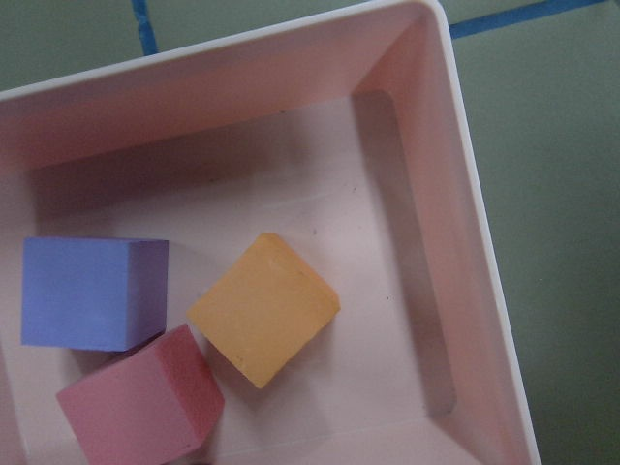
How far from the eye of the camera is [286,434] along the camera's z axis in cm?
30.5

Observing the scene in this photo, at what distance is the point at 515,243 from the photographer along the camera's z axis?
0.299 metres

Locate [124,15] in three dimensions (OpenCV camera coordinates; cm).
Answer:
(-13.1, -15.1, 31.3)

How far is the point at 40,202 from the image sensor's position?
1.027ft

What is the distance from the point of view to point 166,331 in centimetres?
30.7

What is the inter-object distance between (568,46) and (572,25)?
1.4cm

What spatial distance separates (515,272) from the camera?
11.78 inches

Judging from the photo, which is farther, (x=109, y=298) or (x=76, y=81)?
(x=109, y=298)

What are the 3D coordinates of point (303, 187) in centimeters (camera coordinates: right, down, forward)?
(-0.5, -3.0, 30.4)

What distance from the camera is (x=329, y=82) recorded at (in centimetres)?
27.4

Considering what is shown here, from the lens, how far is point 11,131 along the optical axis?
0.246 meters

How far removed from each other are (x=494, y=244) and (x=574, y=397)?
11.5 cm

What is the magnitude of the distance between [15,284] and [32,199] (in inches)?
2.41

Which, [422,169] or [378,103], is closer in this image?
[422,169]

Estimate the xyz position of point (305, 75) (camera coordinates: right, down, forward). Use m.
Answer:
(-0.003, -0.089, 0.255)

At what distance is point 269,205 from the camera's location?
0.305 metres

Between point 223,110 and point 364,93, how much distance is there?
95 mm

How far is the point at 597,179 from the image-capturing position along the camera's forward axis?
11.69 inches

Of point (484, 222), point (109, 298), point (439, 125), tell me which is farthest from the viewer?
point (109, 298)

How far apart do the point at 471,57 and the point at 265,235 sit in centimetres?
18.5

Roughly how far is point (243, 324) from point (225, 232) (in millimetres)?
82

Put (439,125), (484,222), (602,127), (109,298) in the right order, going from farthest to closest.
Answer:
(602,127) → (109,298) → (439,125) → (484,222)

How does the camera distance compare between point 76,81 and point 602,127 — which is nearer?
point 76,81
